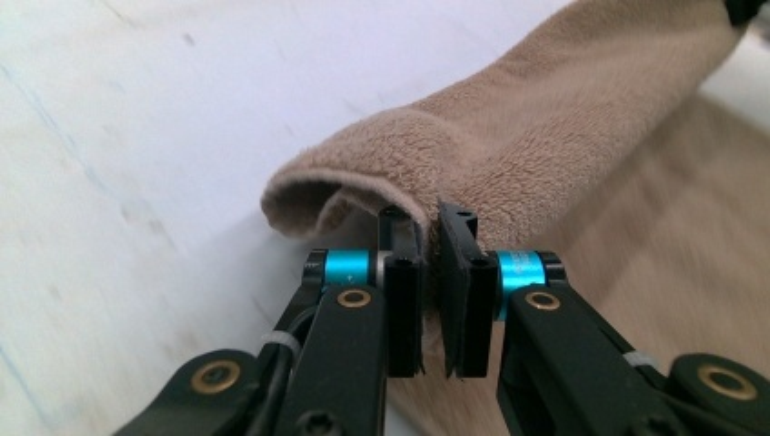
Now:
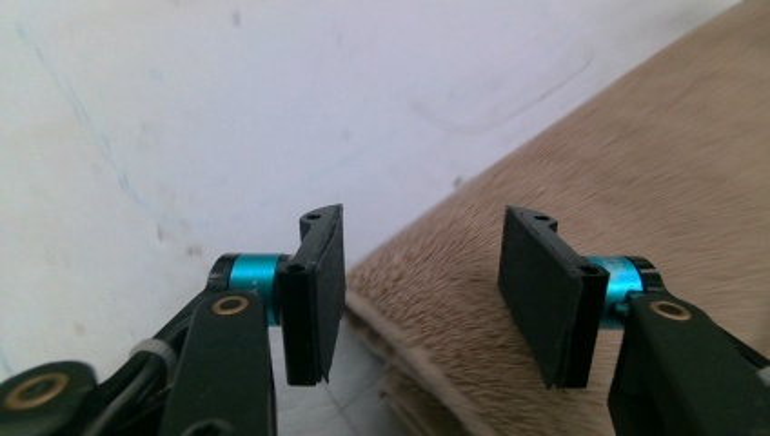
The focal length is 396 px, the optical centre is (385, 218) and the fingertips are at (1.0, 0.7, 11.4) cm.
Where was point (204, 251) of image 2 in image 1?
[165, 224]
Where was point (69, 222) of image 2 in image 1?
[40, 208]
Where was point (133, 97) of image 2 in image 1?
[96, 104]
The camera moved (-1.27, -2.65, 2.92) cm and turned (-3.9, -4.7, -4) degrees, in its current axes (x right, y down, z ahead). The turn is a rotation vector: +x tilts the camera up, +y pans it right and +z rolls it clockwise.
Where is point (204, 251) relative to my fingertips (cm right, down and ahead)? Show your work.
In image 1: (165, 224)
Lens distortion: small
With the camera's turn undone = (165, 224) rotated by (3.9, 4.7, 4) degrees = (206, 184)
Disparity in y = 184 - 251 = -67 px
Pixels from centre = 184 - 218 = -34 px
Depth = (focal length × move down - pixels from centre × move ahead) / disparity = (396 × (-2.65) - (-34) × 2.92) / (-67) = (-1049.4 - (-99.28)) / (-67) = -950.12 / (-67) = 14.2 cm
Right of the camera = (x - centre x) × depth / focal length = (204 - 385) × 14.2 / 396 = -6.5 cm
Down from the camera = (y - centre y) × depth / focal length = (251 - 218) × 14.2 / 396 = 1.2 cm
From the fingertips = (right, down, depth) - fingertips = (-6.5, 1.2, 14.2) - (1.0, 0.7, 11.4) = (-7.5, 0.5, 2.8) cm
Between the fingers? no
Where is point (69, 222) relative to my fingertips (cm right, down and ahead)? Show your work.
In image 1: (40, 208)
Lens distortion: small
With the camera's turn undone = (40, 208) rotated by (3.9, 4.7, 4) degrees = (94, 161)
Disparity in y = 161 - 222 = -61 px
Pixels from centre = 161 - 218 = -57 px
Depth = (focal length × move down - pixels from centre × move ahead) / disparity = (396 × (-2.65) - (-57) × 2.92) / (-61) = (-1049.4 - (-166.44)) / (-61) = -882.96 / (-61) = 14.5 cm
Right of the camera = (x - centre x) × depth / focal length = (69 - 385) × 14.5 / 396 = -11.6 cm
Down from the camera = (y - centre y) × depth / focal length = (222 - 218) × 14.5 / 396 = 0.1 cm
From the fingertips = (right, down, depth) - fingertips = (-11.6, 0.1, 14.5) - (1.0, 0.7, 11.4) = (-12.6, -0.6, 3.1) cm
Between the fingers? no
